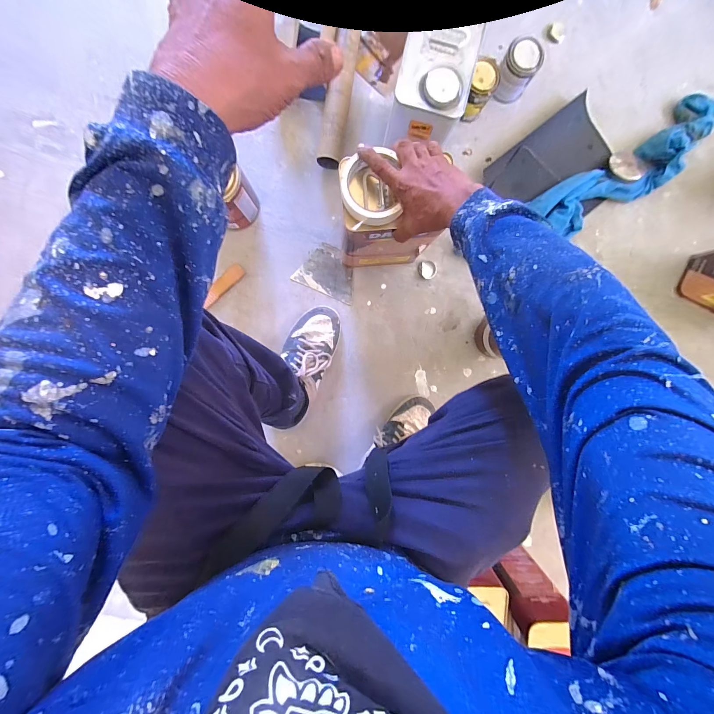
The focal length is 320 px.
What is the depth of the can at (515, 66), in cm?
67.7
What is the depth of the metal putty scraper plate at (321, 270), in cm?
72.7
